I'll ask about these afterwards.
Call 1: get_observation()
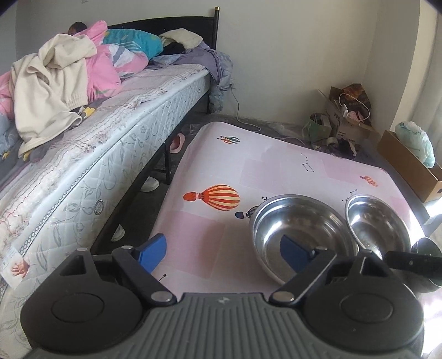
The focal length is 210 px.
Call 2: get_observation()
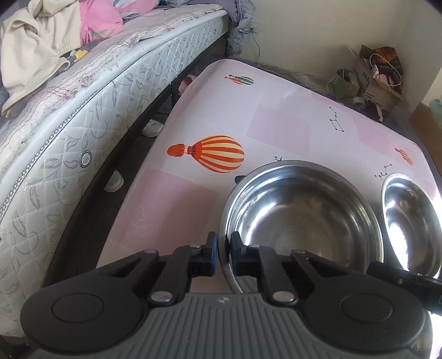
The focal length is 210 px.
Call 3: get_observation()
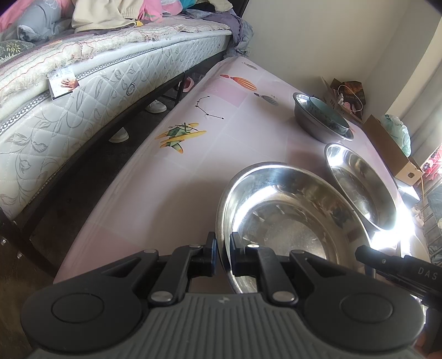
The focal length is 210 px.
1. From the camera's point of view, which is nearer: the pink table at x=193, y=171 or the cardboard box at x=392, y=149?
That's the pink table.
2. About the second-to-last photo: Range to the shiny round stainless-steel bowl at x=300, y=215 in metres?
Around 0.190 m.
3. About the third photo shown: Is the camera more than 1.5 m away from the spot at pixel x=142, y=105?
No
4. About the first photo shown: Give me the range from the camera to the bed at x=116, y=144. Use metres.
That's 0.524 m.
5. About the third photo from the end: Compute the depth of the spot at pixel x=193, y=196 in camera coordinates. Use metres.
It's roughly 0.355 m from the lens.
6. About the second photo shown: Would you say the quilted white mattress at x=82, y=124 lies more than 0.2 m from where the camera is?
Yes
